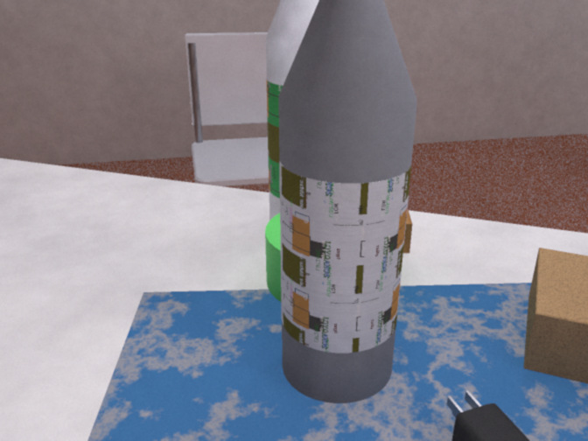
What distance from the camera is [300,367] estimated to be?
356 mm

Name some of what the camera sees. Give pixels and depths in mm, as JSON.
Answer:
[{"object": "plug", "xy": [482, 423], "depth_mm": 305}]

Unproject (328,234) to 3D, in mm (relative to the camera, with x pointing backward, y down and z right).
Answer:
(-306, 7, 19)

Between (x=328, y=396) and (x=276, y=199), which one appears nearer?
(x=328, y=396)

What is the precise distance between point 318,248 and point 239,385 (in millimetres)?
121

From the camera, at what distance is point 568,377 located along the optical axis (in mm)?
372

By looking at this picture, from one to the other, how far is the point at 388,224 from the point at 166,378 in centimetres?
18.5

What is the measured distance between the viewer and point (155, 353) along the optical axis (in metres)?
0.403

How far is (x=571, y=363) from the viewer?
1.203 ft

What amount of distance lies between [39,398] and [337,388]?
7.40 inches

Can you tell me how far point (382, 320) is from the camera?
1.112 ft

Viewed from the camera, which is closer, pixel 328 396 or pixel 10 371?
pixel 328 396

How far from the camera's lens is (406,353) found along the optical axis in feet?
1.309

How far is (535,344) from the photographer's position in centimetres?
37.1

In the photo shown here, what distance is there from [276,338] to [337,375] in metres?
0.081

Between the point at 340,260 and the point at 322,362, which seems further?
the point at 322,362

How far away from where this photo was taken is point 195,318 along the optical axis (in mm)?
441

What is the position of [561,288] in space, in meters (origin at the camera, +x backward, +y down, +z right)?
(-0.389, 0.048, 0.188)
